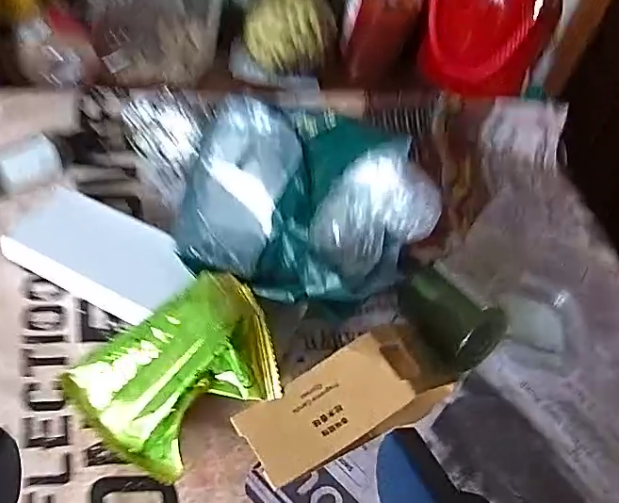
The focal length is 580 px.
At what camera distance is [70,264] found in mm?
283

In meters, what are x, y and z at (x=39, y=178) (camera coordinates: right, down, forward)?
(-0.159, -0.046, 0.317)

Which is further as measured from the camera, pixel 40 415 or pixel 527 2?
pixel 527 2

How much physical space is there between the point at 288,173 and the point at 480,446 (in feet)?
0.580

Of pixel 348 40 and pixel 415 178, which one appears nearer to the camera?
pixel 415 178

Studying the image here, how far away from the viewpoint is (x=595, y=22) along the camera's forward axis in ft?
2.823

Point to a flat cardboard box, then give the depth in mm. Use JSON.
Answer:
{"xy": [337, 414], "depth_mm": 252}

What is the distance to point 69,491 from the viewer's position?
8.83 inches

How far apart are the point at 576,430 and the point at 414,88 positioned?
30.3 cm

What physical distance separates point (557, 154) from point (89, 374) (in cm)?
42.9

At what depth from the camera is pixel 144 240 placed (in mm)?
300

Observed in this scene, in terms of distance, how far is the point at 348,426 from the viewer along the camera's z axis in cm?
25.0

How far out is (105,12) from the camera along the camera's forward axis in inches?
14.42

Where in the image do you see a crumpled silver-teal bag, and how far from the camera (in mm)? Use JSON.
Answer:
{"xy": [304, 212], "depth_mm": 280}

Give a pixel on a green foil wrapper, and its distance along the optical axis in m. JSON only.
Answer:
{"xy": [172, 363], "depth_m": 0.242}

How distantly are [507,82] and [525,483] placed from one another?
300 millimetres

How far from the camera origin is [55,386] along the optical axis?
253 millimetres

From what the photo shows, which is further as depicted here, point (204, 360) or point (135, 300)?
point (135, 300)

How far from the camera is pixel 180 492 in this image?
0.239 m

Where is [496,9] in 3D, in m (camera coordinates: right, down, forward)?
(0.149, -0.183, 0.401)

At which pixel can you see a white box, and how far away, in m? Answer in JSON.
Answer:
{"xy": [92, 250], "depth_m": 0.290}
